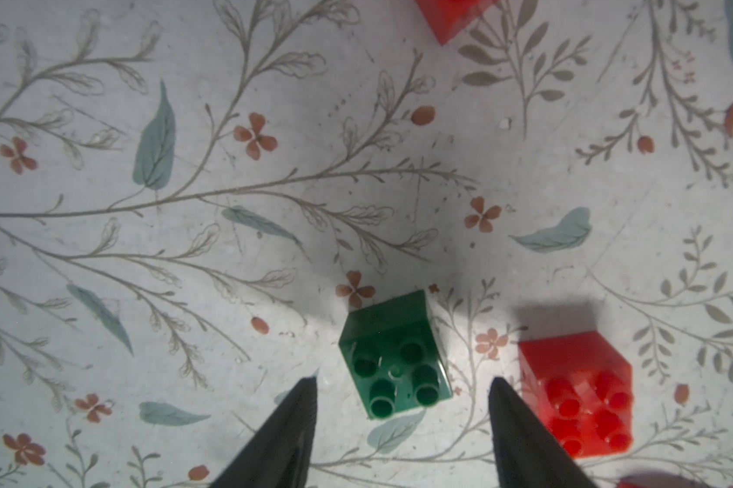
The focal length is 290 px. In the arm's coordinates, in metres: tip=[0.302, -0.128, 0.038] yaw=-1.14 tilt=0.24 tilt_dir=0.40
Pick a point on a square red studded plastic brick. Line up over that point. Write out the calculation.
Square red studded plastic brick: pixel (579, 396)
Spot straight below the gripper: (398, 377)
Error right in the picture: about 0.060 m
Error up in the picture: about -0.003 m
Picture right, in the arm's axes = (cos(yaw), sin(yaw)) = (cos(-1.14), sin(-1.14)) = (0.418, -0.909)
Picture up, in the arm's axes = (-sin(yaw), cos(yaw)) = (0.909, 0.418)
Move = error right * picture right + error up * picture up = 0.060 * (0.418, -0.909) + (-0.003) * (0.909, 0.418) = (0.022, -0.056) m
Goal = tip + move = (0.302, -0.128) + (0.022, -0.056) = (0.324, -0.184) m
Distance to move = sqrt(0.022^2 + (-0.056)^2) = 0.060 m
Already lined up (within 0.02 m)? 0.060 >= 0.02, so no
